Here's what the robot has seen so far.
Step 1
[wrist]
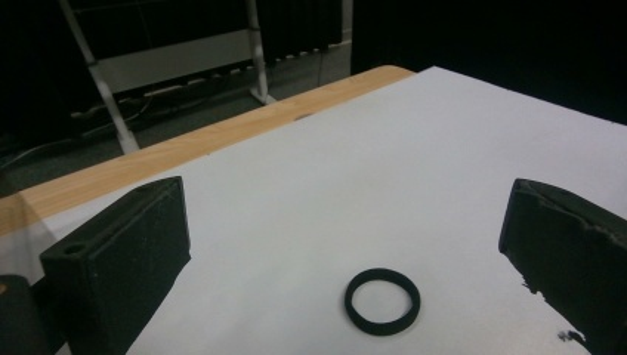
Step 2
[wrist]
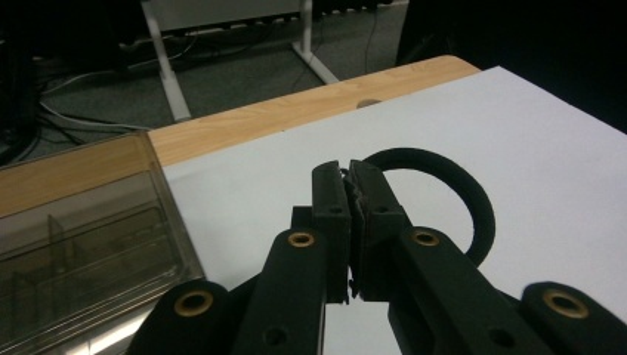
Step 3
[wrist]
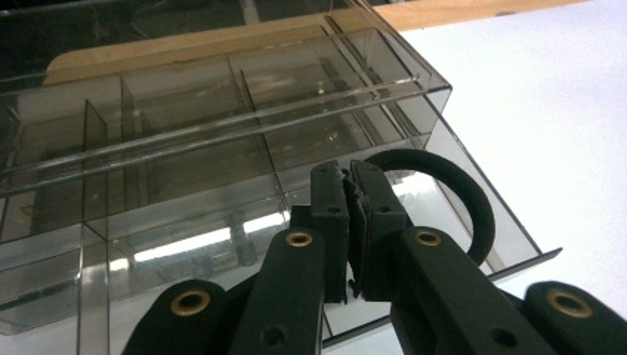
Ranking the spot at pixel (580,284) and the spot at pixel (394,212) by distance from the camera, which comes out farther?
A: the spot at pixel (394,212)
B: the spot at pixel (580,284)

B

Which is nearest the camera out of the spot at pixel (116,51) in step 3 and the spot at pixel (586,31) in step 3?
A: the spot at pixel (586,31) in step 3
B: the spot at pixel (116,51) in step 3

B

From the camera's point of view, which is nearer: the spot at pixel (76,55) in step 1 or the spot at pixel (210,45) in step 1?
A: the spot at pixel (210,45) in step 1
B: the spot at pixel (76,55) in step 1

B

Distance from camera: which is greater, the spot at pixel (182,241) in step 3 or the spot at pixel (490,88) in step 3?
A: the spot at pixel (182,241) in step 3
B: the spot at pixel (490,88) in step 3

B

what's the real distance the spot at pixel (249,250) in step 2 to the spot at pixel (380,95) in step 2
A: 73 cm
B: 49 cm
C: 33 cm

C

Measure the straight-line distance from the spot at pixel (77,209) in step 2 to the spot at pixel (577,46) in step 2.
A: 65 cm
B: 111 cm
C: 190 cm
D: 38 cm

B

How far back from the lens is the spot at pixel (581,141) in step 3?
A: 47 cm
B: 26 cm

B

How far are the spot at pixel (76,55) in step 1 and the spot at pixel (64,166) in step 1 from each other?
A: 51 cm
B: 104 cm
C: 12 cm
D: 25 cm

A

